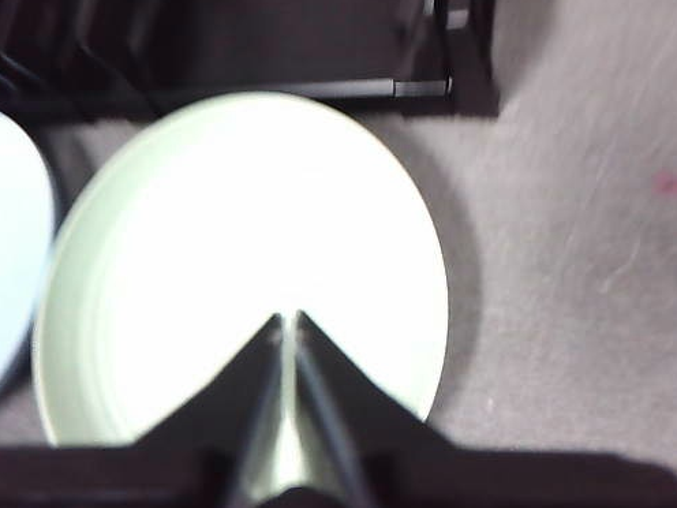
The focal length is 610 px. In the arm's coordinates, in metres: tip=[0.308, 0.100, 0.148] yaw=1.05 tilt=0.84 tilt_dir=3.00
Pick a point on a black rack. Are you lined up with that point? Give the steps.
Black rack: at (336, 15)
Going straight down, the gripper lands at: (412, 391)
Gap right in the picture ≈ -0.024 m
Gap up in the picture ≈ 0.182 m
Picture right, in the arm's axes = (cos(yaw), sin(yaw)) = (cos(1.05), sin(1.05)) = (0.498, 0.867)
Picture up, in the arm's axes = (-sin(yaw), cos(yaw)) = (-0.867, 0.498)
Move = gap right × picture right + gap up × picture up = -0.024 × (0.498, 0.867) + 0.182 × (-0.867, 0.498) = (-0.170, 0.070) m
Goal = tip + move = (0.308, 0.100) + (-0.170, 0.070) = (0.138, 0.170) m
Length of the move = √((-0.170)² + 0.070²) = 0.184 m
Lined up (within 0.02 m)? 0.184 ≥ 0.02, so no
